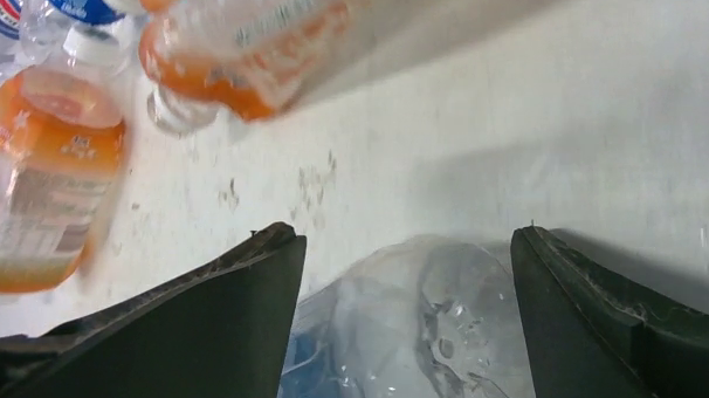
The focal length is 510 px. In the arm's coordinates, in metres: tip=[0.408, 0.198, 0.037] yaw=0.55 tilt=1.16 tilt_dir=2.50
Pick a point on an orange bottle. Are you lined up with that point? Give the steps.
Orange bottle: at (26, 218)
Spot straight below the gripper: (461, 234)
Gap right in the picture ≈ -0.313 m
Gap up in the picture ≈ 0.014 m
Picture right, in the arm's axes = (cos(yaw), sin(yaw)) = (cos(0.55), sin(0.55)) = (0.853, 0.523)
Picture up, in the arm's axes = (-sin(yaw), cos(yaw)) = (-0.523, 0.853)
Move = gap right × picture right + gap up × picture up = -0.313 × (0.853, 0.523) + 0.014 × (-0.523, 0.853) = (-0.274, -0.152) m
New position = tip + move = (0.408, 0.198) + (-0.274, -0.152) = (0.134, 0.046) m
Length of the move = √((-0.274)² + (-0.152)²) = 0.313 m
Lined up (within 0.02 m)? 0.313 ≥ 0.02, so no
